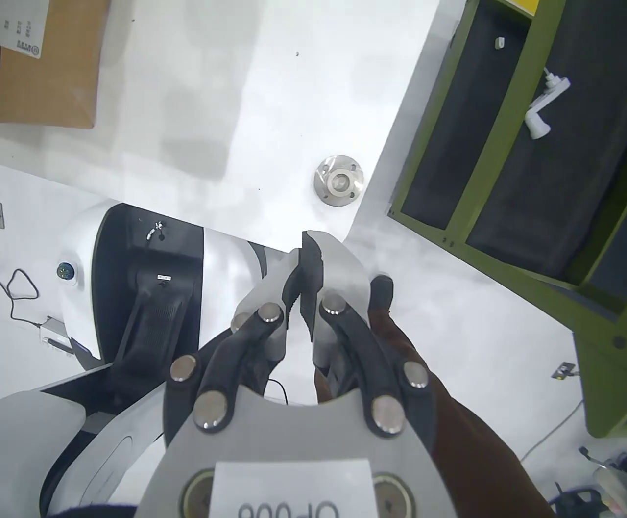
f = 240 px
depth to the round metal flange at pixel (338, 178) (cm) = 26.7
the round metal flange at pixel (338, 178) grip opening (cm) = 5.7
